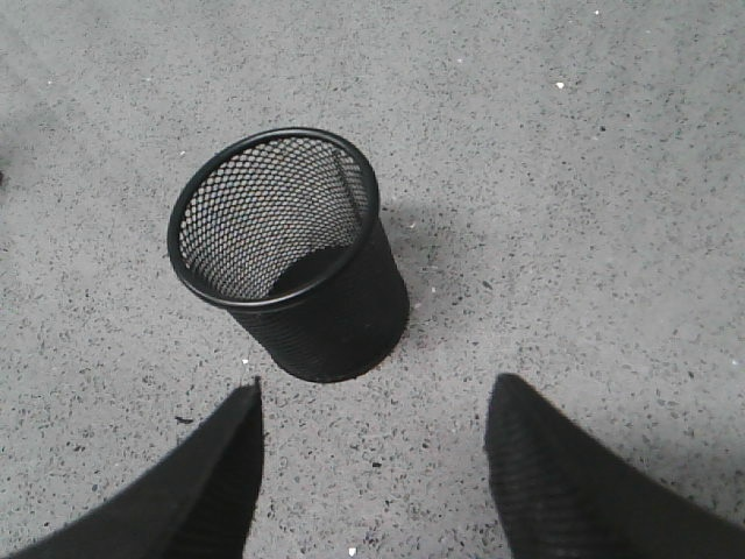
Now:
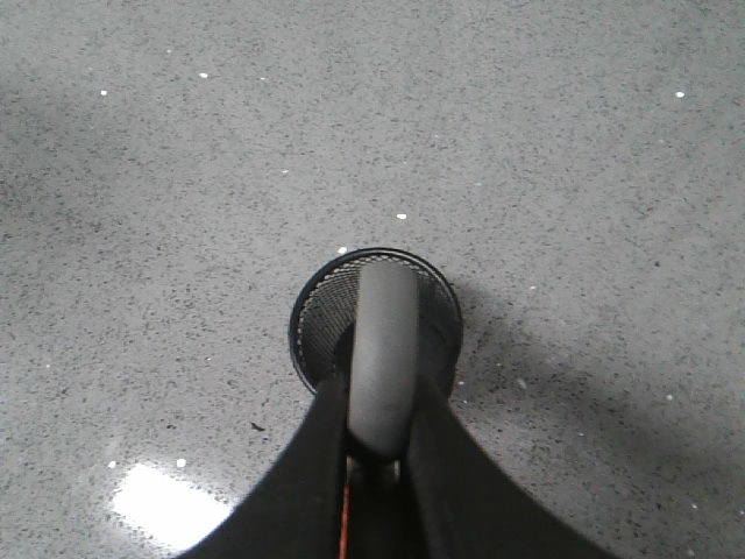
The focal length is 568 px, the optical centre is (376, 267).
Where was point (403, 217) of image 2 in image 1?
hidden
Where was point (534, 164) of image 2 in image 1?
[447, 76]
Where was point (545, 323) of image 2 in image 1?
[497, 218]
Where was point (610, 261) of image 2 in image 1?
[551, 140]
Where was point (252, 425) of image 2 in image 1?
[177, 420]
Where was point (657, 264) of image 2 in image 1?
[603, 129]
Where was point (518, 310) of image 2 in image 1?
[464, 214]
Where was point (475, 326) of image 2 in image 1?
[420, 243]
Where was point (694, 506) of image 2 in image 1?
[730, 360]
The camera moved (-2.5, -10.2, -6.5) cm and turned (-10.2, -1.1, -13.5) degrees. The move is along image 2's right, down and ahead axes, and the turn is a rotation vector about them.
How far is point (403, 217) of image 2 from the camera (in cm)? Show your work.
In image 1: hidden, so can't triangulate
Estimated depth ≈ 41.5 cm
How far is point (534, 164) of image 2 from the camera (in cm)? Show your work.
In image 1: (447, 76)
Lens distortion: small
Without the rotation = (447, 76) rotated by (10.2, 1.1, 13.5) degrees = (523, -19)
Parallax in y = -19 − 164 = -183 px
Pixels from centre = -19 − 267 = -286 px
Depth = (focal length × move down − pixels from centre × move ahead) / parallax = (568 × (-10.2) − (-286) × (-6.5)) / (-183) = (-5793.6 − 1859) / (-183) = -7652.6 / (-183) = 41.8 cm
